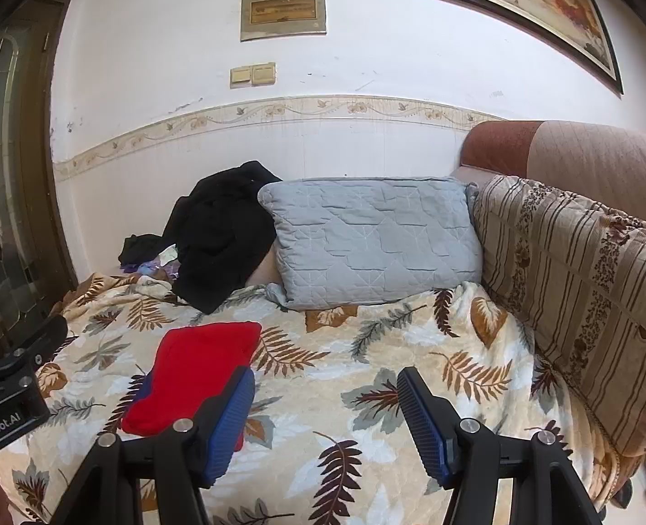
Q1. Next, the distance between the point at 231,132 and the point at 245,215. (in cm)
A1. 39.4 cm

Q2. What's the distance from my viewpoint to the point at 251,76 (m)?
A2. 0.865 m

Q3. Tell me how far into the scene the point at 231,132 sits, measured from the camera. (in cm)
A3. 94.4 cm

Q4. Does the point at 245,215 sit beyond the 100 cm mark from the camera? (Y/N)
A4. N

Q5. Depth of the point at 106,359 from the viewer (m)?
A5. 0.463 m

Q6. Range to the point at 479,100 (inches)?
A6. 35.6 in

